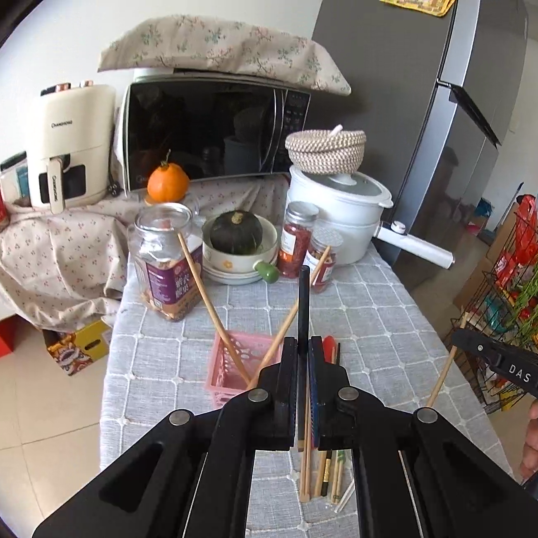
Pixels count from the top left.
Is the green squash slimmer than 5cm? No
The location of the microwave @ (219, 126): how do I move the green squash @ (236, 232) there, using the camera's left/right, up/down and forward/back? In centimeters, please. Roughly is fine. 7 to the left; 27 up; 4 forward
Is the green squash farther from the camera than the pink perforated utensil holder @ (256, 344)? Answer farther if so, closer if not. farther
